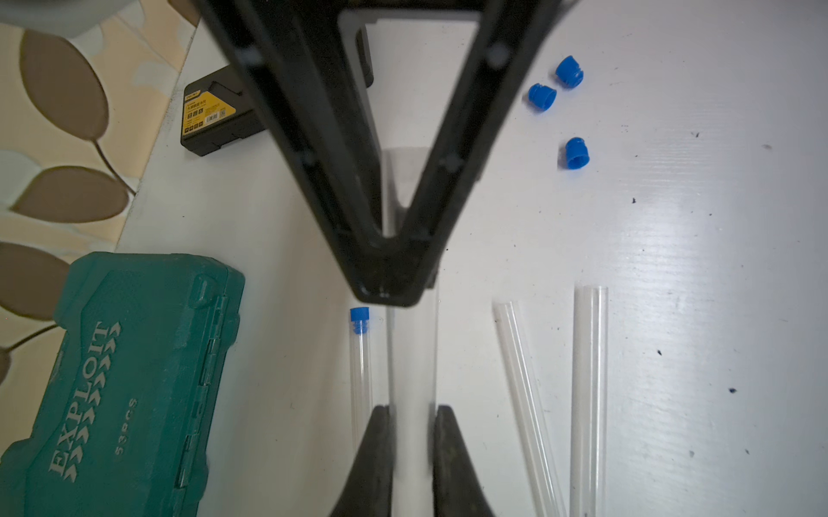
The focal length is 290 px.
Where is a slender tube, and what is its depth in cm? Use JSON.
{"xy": [588, 469], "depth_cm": 18.7}
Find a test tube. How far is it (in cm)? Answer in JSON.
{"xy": [360, 331], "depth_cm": 24.6}
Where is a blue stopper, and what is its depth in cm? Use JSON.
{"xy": [570, 74], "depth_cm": 24.6}
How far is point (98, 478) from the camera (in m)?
0.223
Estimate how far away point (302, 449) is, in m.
0.240
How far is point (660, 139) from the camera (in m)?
0.224
